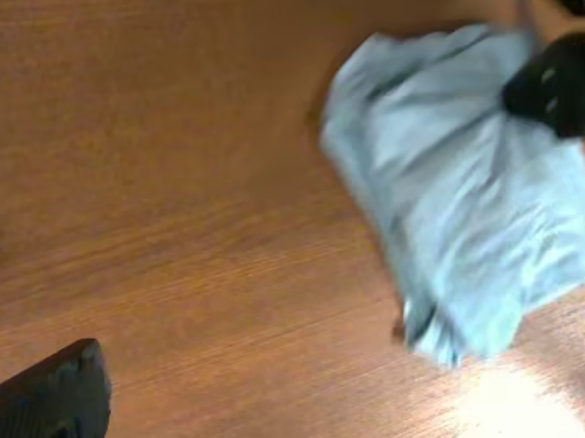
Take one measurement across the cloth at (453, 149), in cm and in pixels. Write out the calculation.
Real size ~ 22.7 cm
Edges: (408, 41), (523, 314)
Size in pixels = sqrt((523 - 408)**2 + (314 - 41)**2) = 296 px
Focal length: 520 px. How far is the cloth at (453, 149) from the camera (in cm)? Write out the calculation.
Distance = focal length * real size / size in pixels = 520 * 22.7 / 296 = 39.9 cm
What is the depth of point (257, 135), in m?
0.359
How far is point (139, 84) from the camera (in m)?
0.337
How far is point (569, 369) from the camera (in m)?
0.423
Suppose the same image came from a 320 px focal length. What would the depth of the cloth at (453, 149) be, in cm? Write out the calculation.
Distance = focal length * real size / size in pixels = 320 * 22.7 / 296 = 24.5 cm
